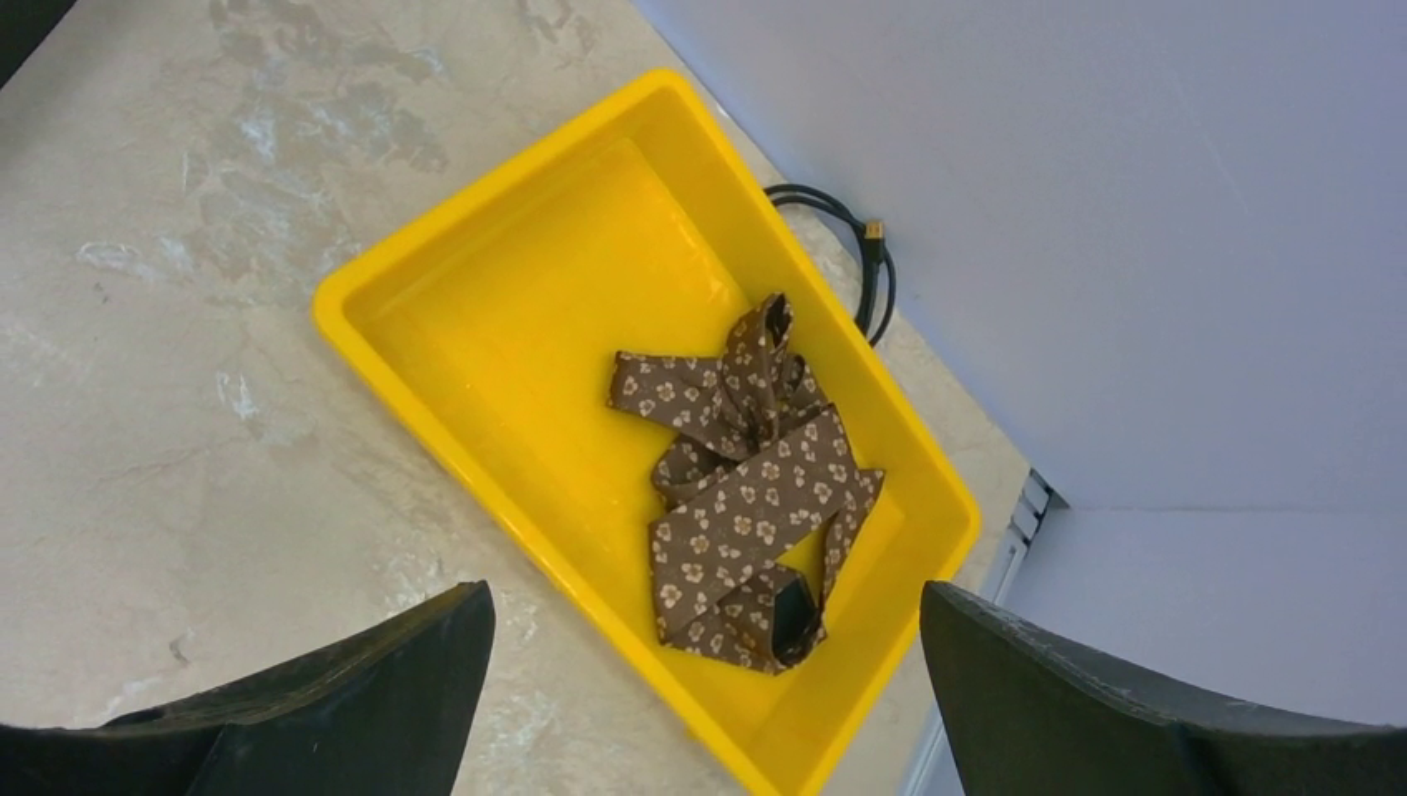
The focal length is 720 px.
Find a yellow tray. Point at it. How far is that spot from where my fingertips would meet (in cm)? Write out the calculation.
Where the fingertips would meet: pixel (704, 585), depth ≈ 14.6 cm
Yellow tray: pixel (608, 249), depth ≈ 44.7 cm
Ahead = object depth − fingertip depth = 44.7 − 14.6 = 30.1 cm
Right of the fingertips ≈ -6.5 cm
Down from the fingertips ≈ -13.4 cm
Total distance = √(ahead² + right² + down²) = √(30.1² + (-6.5)² + (-13.4)²) = 33.6 cm
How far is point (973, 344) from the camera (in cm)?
58.2
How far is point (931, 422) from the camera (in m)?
0.584
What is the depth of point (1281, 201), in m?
0.378
